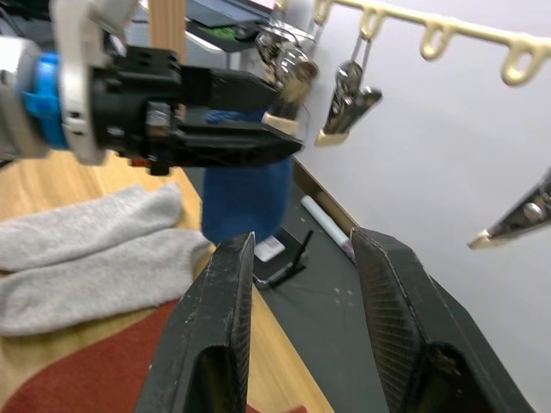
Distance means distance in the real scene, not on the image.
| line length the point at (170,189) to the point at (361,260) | 33.1 centimetres. |
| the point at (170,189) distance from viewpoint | 39.0 centimetres. |
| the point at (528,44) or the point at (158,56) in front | The point at (528,44). |
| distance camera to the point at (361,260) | 9.6 centimetres. |
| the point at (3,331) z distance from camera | 25.8 centimetres. |
